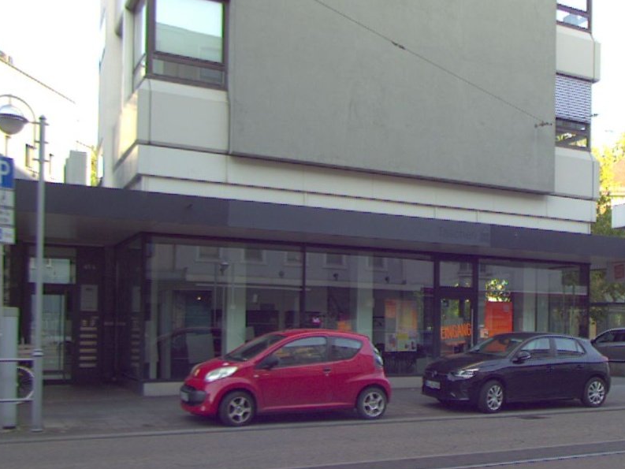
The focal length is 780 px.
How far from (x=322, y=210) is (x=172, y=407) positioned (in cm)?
471

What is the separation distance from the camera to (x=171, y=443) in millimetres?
9793

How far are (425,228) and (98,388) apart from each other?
7443mm

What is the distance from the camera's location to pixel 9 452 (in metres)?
9.05

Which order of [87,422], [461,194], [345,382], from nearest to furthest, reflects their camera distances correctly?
1. [87,422]
2. [345,382]
3. [461,194]

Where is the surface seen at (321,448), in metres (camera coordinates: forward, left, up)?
(9.25, -0.11, -2.48)

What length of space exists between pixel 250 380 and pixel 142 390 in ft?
14.4

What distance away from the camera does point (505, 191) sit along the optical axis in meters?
19.8

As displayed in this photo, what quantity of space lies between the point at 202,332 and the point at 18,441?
6643 mm

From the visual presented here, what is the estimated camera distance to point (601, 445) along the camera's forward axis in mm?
8430

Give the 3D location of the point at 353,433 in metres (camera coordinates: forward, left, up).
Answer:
(10.46, -0.56, -2.61)

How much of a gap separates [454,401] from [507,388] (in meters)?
1.07

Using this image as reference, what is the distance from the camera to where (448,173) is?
18.9 metres

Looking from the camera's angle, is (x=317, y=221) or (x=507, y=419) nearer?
(x=507, y=419)

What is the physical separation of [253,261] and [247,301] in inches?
40.4

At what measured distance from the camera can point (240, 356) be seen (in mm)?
12243

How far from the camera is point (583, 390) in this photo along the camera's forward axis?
586 inches

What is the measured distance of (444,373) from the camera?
1411cm

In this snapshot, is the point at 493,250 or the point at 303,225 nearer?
the point at 303,225

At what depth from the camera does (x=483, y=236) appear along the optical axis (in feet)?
56.3

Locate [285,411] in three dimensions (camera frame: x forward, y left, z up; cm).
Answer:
(1291, 44, -285)

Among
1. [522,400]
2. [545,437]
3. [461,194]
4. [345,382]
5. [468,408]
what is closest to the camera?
[545,437]

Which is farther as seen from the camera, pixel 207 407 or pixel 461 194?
pixel 461 194
